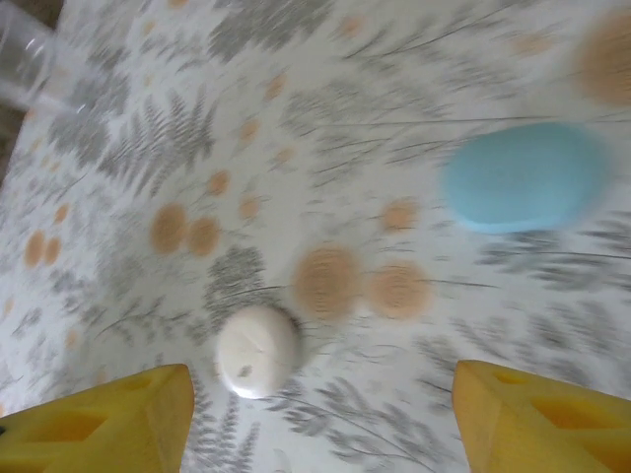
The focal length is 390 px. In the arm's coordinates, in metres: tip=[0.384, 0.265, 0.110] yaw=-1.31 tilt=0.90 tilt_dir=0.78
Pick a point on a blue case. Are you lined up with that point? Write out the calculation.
Blue case: pixel (525, 177)
Where the gripper would land, going straight down: (437, 369)
Offset right in the picture: about 0.049 m
Offset up in the picture: about 0.070 m
Picture right, in the arm's axes = (cos(yaw), sin(yaw)) = (cos(-1.31), sin(-1.31)) = (0.258, -0.966)
Picture up, in the arm's axes = (-sin(yaw), cos(yaw)) = (0.966, 0.258)
Move = offset right * picture right + offset up * picture up = 0.049 * (0.258, -0.966) + 0.070 * (0.966, 0.258) = (0.080, -0.029) m
Goal = tip + move = (0.384, 0.265) + (0.080, -0.029) = (0.464, 0.236) m
Distance to move = sqrt(0.080^2 + (-0.029)^2) = 0.085 m
Lined up (within 0.02 m)? 0.085 >= 0.02, so no
